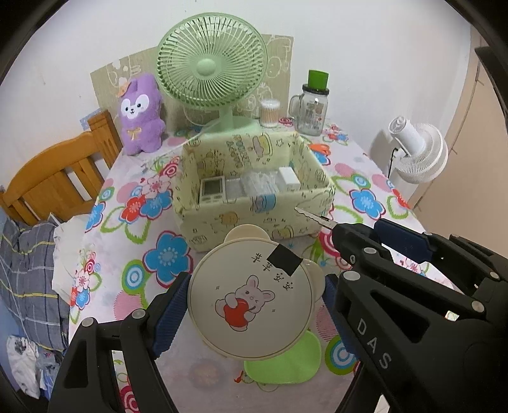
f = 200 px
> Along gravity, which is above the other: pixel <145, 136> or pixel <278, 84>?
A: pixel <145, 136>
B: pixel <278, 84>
B
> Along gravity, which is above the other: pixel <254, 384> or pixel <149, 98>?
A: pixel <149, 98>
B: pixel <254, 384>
A
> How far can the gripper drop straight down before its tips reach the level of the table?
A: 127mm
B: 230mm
A
